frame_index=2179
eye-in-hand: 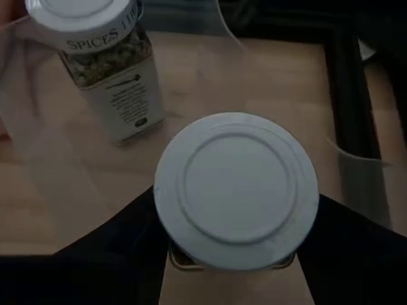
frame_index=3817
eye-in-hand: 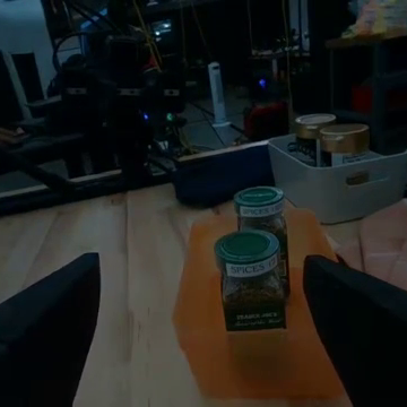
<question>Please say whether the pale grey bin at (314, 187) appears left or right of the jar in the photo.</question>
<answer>right</answer>
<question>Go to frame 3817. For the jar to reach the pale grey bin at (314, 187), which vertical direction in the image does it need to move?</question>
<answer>up</answer>
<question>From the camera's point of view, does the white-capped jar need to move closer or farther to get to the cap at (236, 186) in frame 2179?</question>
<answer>closer</answer>
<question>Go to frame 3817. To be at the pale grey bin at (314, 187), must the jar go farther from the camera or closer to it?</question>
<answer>farther</answer>
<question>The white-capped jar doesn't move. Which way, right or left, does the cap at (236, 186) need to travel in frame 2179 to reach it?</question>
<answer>left</answer>
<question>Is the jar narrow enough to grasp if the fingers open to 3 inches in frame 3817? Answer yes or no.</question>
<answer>Yes</answer>
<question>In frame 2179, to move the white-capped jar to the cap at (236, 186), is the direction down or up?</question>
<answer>down</answer>
